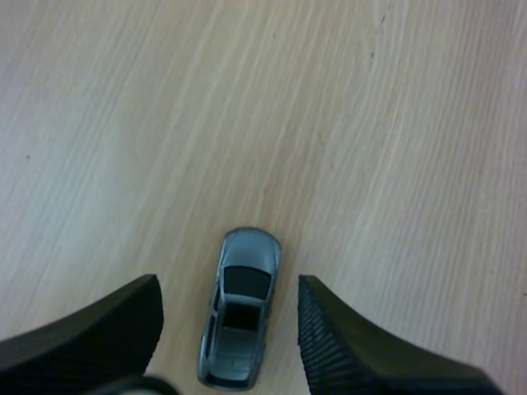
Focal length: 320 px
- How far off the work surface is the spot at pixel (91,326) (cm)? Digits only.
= 6.7
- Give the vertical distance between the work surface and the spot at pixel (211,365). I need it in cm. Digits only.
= 2.1
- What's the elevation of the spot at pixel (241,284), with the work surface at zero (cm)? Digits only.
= 1.9
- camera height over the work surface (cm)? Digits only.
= 15.3
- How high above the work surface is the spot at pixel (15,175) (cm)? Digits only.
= 0.0
